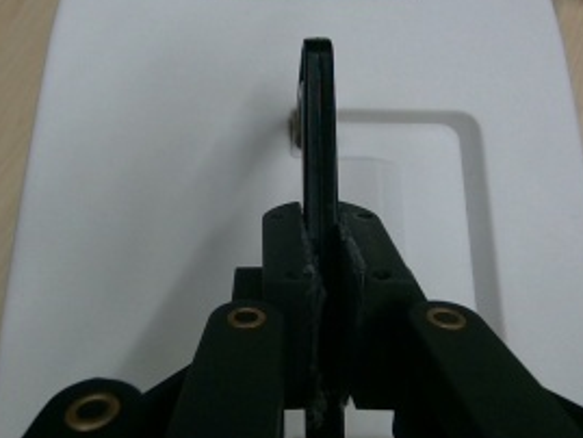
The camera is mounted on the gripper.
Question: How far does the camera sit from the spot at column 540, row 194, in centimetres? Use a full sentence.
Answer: The range from the camera to the spot at column 540, row 194 is 13.8 cm.

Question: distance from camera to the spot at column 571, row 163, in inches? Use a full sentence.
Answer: The spot at column 571, row 163 has a depth from the camera of 5.6 in.

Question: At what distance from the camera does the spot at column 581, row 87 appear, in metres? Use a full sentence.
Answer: Seen from the camera, the spot at column 581, row 87 lies at a depth of 0.348 m.

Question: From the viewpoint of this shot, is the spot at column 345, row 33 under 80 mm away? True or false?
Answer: False.

